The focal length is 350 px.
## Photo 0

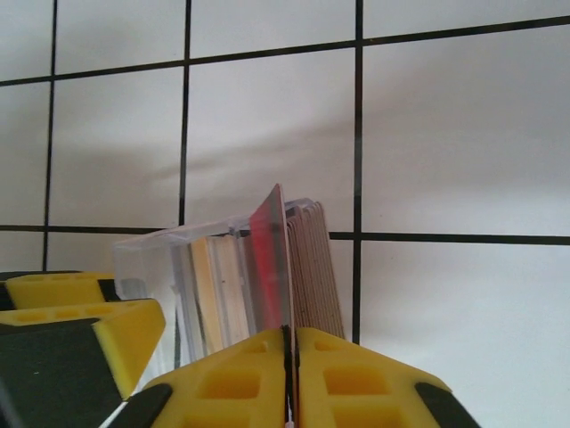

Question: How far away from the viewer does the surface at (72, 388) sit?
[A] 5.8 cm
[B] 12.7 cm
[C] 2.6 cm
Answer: B

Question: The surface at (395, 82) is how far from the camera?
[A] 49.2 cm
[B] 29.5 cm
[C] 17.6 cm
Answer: C

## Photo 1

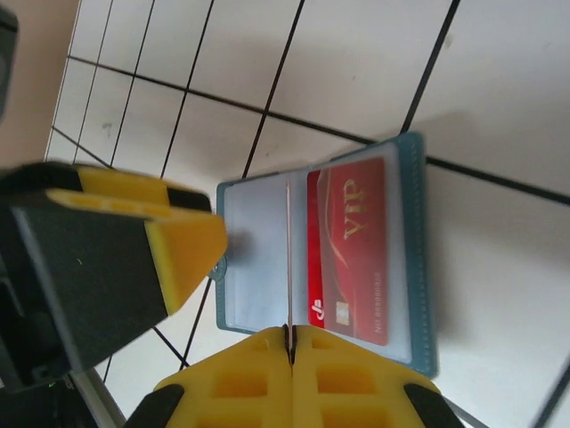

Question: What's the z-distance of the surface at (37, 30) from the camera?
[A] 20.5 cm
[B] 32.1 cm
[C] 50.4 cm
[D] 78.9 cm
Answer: C

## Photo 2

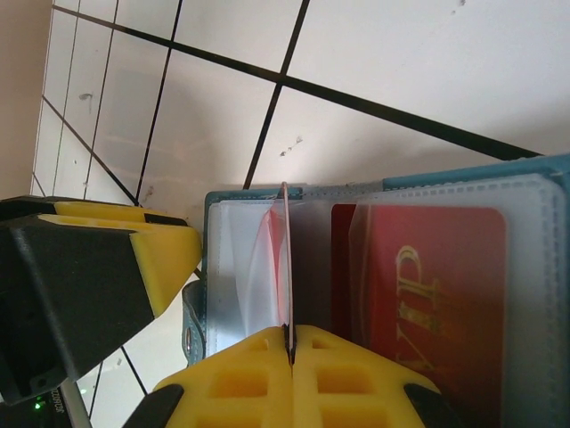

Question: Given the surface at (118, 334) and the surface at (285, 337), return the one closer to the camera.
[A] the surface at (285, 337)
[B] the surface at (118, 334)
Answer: A

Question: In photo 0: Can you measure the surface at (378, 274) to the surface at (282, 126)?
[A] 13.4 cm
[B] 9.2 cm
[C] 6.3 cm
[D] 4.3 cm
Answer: B

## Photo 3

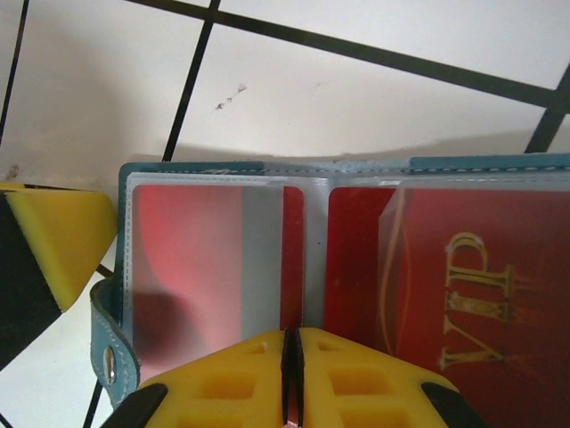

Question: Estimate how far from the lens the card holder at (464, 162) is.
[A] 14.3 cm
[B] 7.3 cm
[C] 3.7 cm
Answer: B

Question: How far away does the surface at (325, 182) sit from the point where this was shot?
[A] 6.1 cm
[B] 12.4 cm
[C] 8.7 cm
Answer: C

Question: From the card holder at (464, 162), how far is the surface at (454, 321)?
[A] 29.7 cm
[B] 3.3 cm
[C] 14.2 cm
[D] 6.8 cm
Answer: B

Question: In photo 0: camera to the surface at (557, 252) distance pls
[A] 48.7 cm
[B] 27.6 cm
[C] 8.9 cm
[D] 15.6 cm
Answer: D

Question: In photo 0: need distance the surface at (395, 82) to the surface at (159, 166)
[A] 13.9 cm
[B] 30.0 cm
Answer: A

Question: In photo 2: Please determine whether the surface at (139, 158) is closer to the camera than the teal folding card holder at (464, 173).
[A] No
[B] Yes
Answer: A

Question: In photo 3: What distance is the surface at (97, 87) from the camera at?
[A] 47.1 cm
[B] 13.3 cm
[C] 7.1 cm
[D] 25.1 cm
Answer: B

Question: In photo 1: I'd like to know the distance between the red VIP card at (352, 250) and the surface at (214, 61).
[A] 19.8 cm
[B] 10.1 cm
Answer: A

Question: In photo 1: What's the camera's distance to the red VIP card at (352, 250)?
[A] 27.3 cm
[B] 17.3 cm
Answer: B

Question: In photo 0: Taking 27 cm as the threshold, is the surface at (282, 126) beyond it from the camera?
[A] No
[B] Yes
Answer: A

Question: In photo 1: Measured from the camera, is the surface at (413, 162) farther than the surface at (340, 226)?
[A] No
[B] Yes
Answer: A

